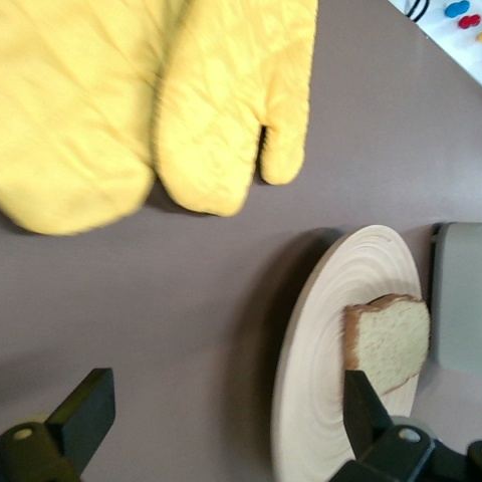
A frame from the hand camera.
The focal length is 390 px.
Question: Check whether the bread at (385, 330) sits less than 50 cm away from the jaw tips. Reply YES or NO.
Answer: YES

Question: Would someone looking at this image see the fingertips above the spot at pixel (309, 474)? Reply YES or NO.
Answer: YES

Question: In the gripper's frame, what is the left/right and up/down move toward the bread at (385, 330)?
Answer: Right by 15.5 cm / down by 5.4 cm

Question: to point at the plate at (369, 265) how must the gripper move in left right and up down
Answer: Right by 13.4 cm / up by 1.8 cm

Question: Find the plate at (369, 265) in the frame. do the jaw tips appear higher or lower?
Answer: Lower

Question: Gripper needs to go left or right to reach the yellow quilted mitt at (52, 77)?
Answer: Left

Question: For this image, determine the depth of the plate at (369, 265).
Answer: 41.8 cm

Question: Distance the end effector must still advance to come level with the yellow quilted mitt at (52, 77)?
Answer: 3.3 cm

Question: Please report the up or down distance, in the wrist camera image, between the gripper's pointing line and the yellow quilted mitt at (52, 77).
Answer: Up by 14.0 cm

